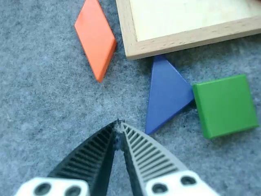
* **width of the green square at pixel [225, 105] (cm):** 3.4
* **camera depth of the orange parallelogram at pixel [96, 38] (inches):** 5.4
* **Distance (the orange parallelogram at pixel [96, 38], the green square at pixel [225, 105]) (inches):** 3.9
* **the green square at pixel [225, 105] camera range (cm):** 11.2
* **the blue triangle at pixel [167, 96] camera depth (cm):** 12.5
